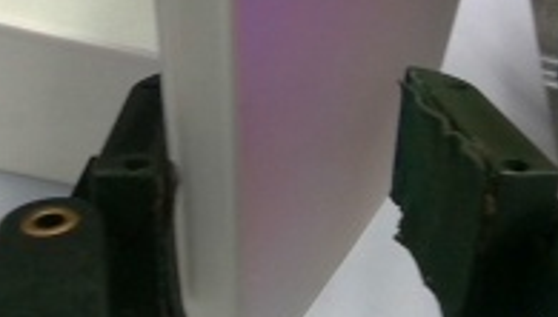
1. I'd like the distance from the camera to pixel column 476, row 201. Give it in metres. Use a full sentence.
In this image, the depth of pixel column 476, row 201 is roughly 0.077 m.
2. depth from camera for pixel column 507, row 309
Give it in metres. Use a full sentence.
Pixel column 507, row 309 is at a depth of 0.082 m.
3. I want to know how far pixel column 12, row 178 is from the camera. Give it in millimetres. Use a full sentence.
The camera sees pixel column 12, row 178 at a depth of 257 mm.
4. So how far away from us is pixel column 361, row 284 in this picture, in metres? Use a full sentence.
The z-distance from the camera to pixel column 361, row 284 is 0.258 m.
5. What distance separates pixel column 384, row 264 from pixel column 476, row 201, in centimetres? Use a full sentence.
Going straight from pixel column 384, row 264 to pixel column 476, row 201 covers 19.3 cm.
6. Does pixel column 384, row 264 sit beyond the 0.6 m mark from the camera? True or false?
false
